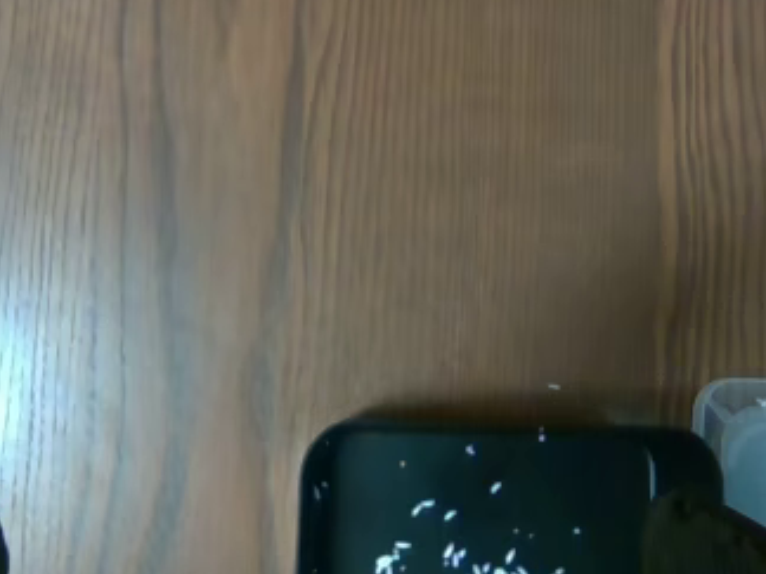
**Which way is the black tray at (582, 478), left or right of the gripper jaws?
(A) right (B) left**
(A) right

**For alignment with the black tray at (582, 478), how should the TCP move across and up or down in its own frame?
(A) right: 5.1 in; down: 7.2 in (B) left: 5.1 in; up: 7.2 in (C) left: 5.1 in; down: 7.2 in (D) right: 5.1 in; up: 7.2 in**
(A) right: 5.1 in; down: 7.2 in

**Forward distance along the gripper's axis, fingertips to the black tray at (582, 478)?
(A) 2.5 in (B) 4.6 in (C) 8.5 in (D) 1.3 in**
(C) 8.5 in

